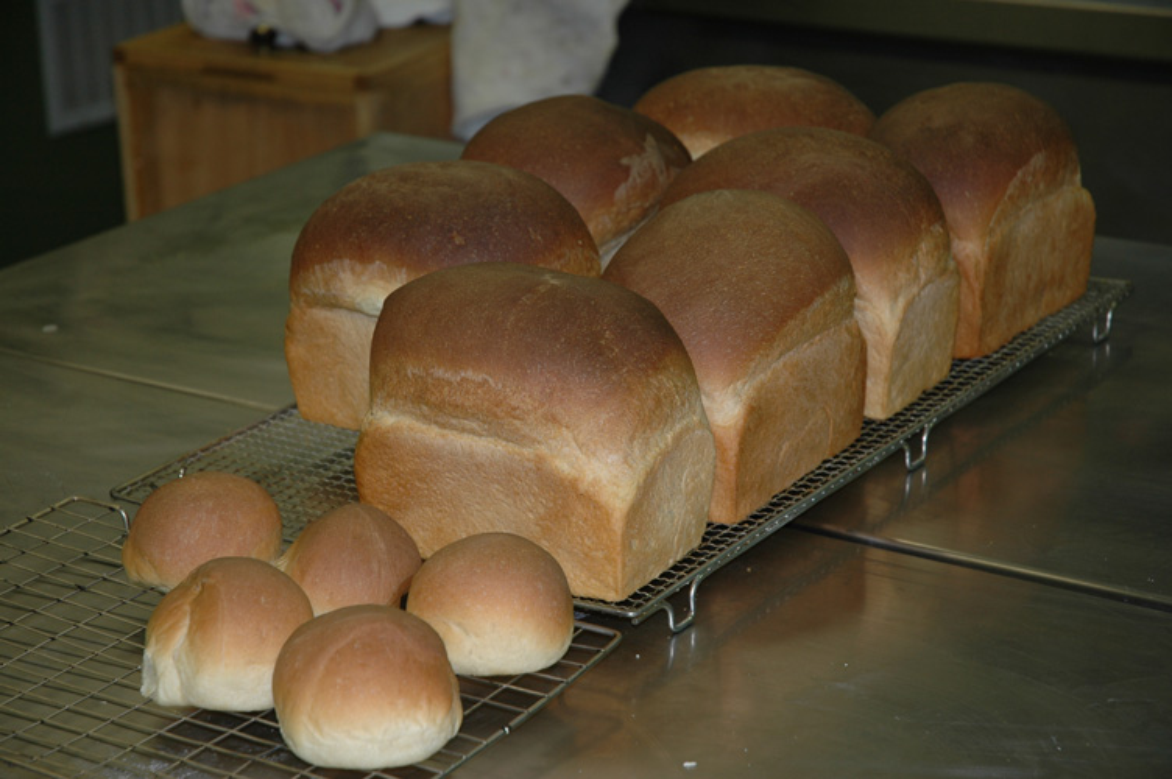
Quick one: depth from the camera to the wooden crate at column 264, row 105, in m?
2.437 m from the camera.

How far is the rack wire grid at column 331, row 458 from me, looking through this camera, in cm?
Close to 129.3 cm.

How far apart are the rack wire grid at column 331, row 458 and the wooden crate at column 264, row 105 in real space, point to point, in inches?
Roughly 47.9 in in a straight line.

